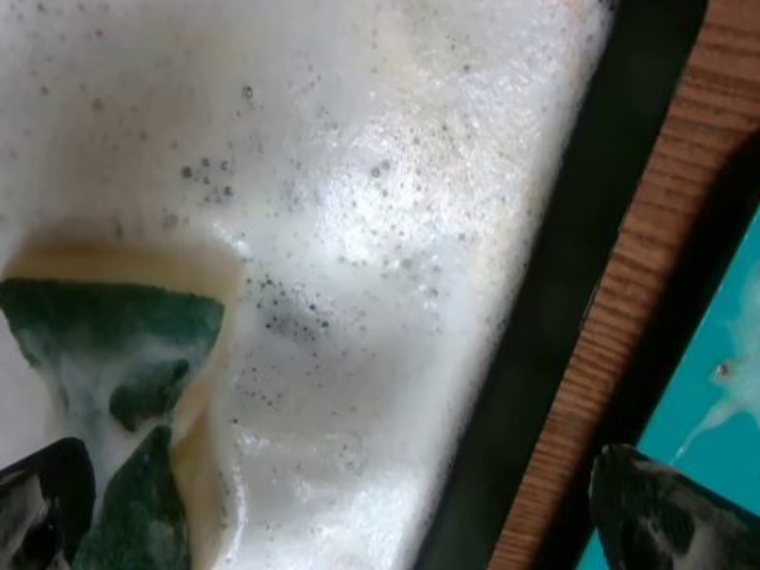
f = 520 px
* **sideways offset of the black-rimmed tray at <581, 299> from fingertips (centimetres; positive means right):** 6.1
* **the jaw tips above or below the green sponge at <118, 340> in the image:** below
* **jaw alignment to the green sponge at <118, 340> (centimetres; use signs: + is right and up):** -5.2, 0.7
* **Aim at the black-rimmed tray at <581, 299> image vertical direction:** up
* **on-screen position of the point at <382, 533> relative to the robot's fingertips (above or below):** below
